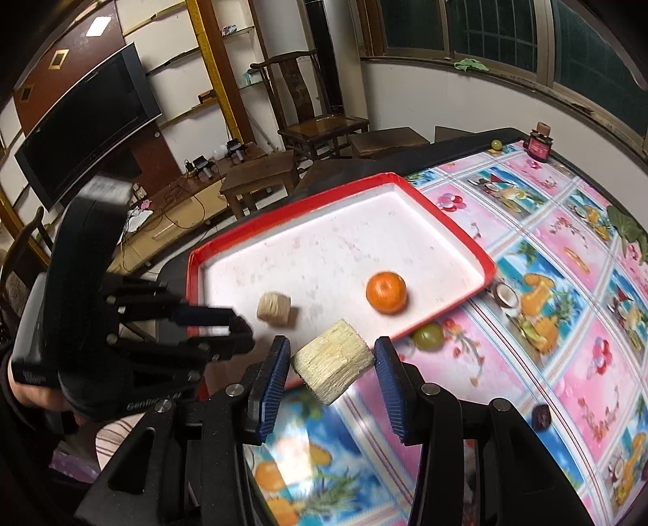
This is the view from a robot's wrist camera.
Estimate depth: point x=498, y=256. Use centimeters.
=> 24.6
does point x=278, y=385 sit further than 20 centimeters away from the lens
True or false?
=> False.
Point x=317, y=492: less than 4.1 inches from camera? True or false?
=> False.
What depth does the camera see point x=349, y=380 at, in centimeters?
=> 10.9
